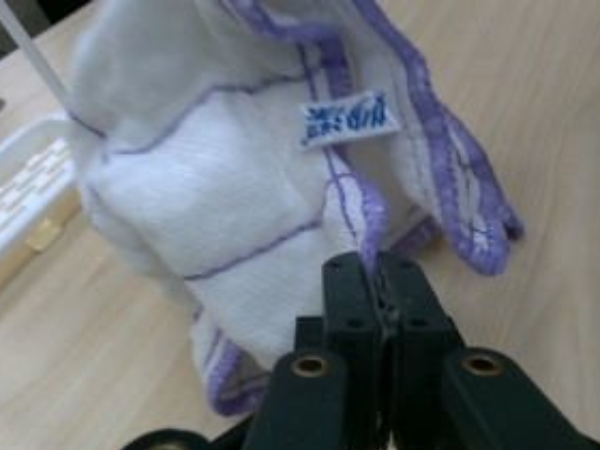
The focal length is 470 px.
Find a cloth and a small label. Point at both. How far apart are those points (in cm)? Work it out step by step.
Cloth: at (223, 208), depth ≈ 12.7 cm
Small label: at (350, 118), depth ≈ 13.4 cm
Difference in the image plane ≈ 4.4 cm
Depth difference = 13.4 − 12.7 = 0.7 cm
Total distance = √(difference in the image plane² + depth difference²) = √(4.4² + 0.7²) = 4.5 cm
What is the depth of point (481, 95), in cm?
26.0
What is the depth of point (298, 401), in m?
0.063
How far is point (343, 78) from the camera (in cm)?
13.3
